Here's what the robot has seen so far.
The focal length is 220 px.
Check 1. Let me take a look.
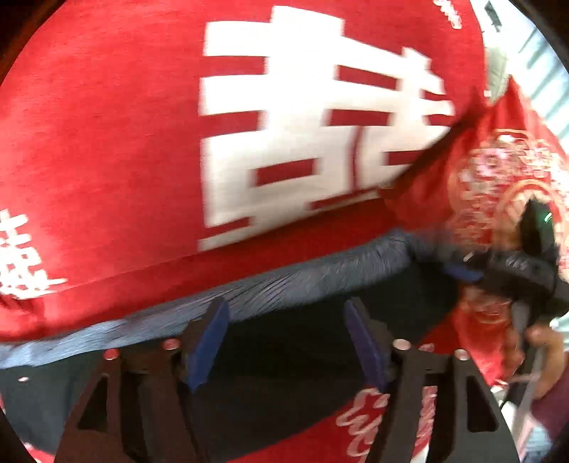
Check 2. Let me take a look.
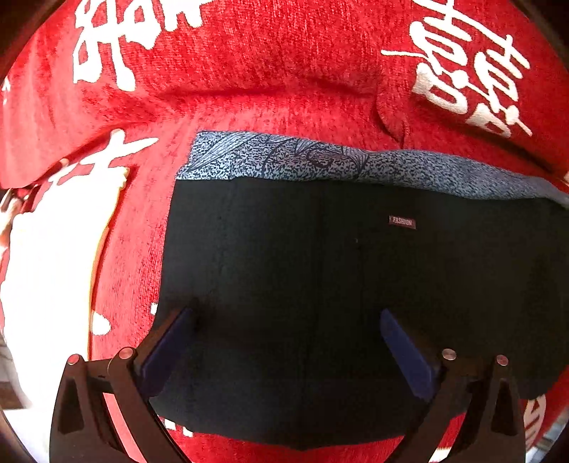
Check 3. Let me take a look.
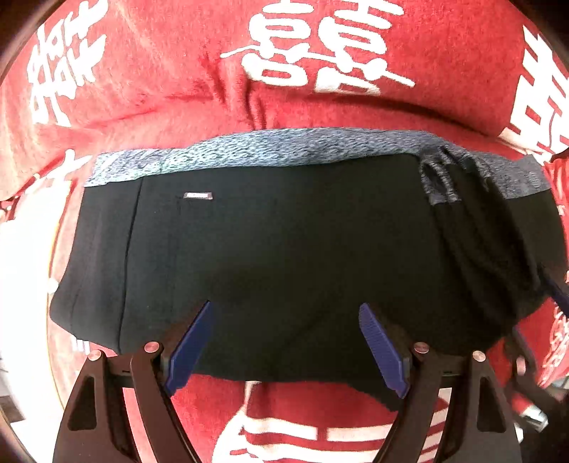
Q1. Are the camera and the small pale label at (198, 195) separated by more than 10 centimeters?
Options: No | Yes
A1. Yes

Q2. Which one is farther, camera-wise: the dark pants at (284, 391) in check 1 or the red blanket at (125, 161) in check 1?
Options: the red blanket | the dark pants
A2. the dark pants

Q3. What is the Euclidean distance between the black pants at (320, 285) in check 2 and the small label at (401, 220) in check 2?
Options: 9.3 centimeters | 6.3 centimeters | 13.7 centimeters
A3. 6.3 centimeters

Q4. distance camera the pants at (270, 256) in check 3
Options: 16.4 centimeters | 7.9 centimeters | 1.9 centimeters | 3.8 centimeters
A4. 16.4 centimeters

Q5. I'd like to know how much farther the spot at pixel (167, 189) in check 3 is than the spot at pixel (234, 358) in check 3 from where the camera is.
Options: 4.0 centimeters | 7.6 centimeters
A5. 4.0 centimeters

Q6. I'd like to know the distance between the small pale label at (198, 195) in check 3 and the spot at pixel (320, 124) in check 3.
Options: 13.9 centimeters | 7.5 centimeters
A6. 13.9 centimeters

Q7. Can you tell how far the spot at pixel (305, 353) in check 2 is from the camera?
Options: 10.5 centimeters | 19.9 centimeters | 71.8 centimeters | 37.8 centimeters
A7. 10.5 centimeters

